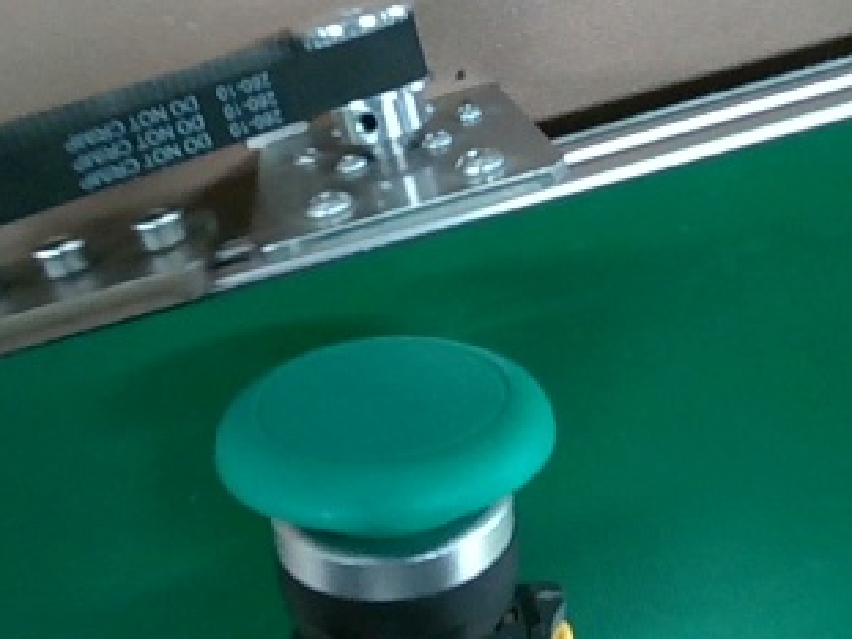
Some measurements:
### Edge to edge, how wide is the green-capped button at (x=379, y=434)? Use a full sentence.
From the image, the width of the green-capped button at (x=379, y=434) is estimated at 39 millimetres.

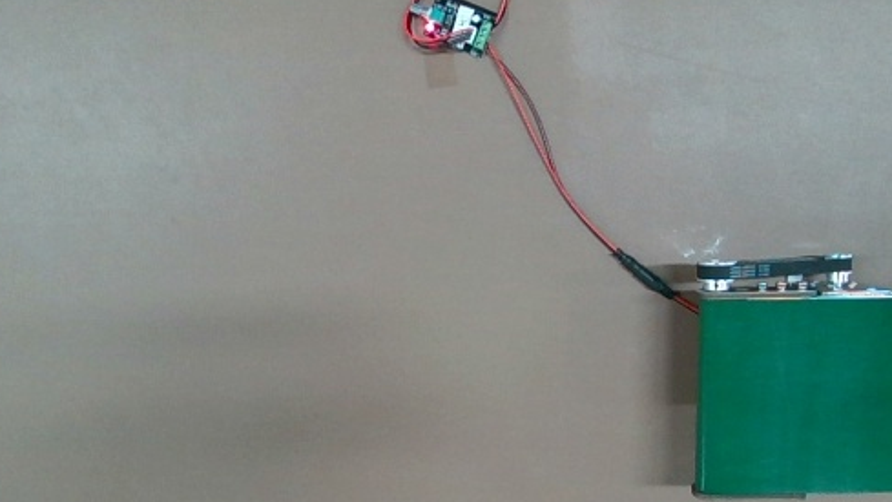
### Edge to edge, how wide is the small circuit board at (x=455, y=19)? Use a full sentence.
From the image, the width of the small circuit board at (x=455, y=19) is estimated at 35 millimetres.

